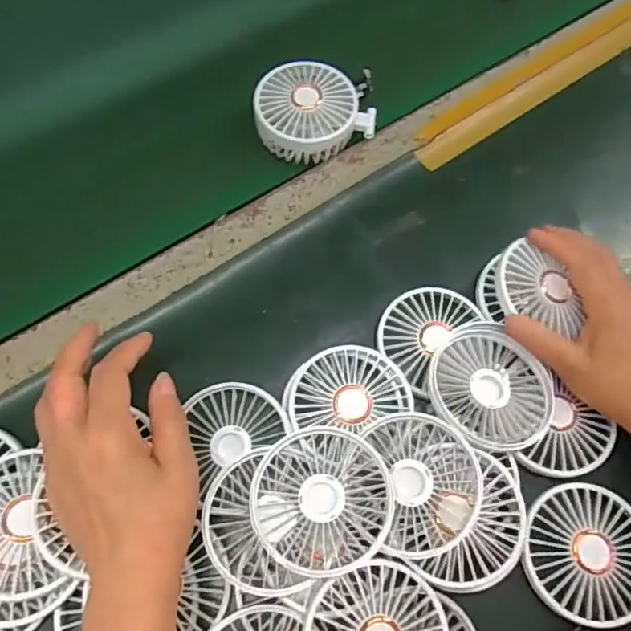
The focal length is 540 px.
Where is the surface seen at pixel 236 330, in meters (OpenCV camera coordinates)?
(-0.062, 0.012, 0.430)

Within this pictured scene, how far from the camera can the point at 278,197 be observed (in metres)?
0.474

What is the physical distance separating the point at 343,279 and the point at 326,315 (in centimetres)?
3.4

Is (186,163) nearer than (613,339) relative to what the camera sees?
No

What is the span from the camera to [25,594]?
1.081 ft

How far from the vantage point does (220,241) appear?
1.495ft

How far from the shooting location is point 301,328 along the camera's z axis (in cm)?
43.3

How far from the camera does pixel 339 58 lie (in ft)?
1.896

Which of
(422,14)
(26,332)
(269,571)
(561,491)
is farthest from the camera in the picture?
(422,14)

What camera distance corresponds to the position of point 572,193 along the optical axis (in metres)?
0.483

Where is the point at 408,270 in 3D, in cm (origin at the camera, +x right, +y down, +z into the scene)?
(7.7, -3.8, 45.3)

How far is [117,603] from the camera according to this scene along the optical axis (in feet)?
0.943

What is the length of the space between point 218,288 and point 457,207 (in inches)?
8.55

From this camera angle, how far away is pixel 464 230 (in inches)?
18.36

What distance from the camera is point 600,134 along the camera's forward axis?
50.5 cm

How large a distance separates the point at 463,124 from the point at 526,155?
63 mm

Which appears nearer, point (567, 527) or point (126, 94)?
point (567, 527)

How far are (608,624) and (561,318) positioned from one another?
0.205 metres

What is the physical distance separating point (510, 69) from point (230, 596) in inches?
20.66

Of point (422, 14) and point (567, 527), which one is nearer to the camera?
point (567, 527)

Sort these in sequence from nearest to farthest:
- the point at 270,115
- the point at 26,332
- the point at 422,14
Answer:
the point at 26,332, the point at 270,115, the point at 422,14

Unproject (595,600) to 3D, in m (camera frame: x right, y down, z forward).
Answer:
(0.183, 0.186, 0.356)

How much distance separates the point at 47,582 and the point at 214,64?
461 millimetres
